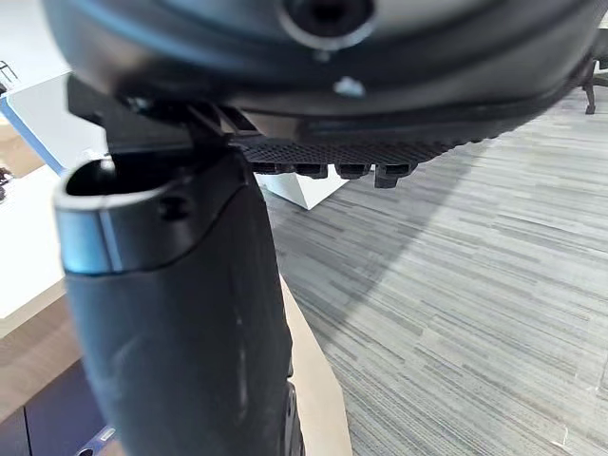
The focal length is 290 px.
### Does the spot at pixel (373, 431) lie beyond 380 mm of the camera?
Yes

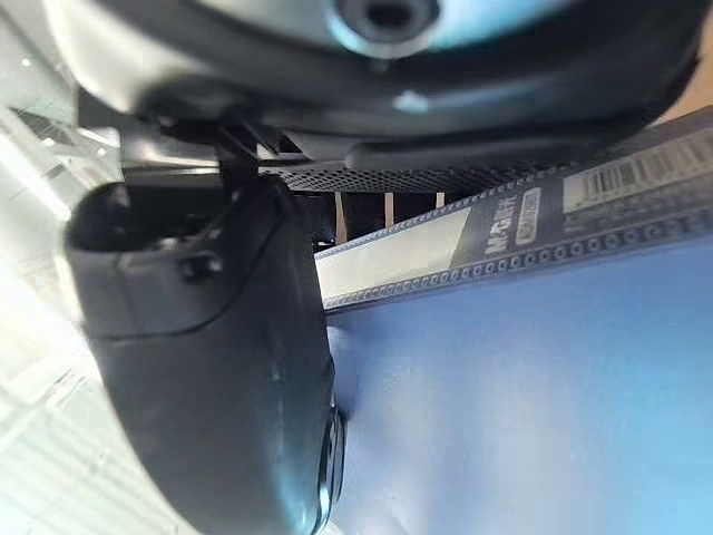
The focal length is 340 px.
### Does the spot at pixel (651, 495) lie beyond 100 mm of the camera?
No

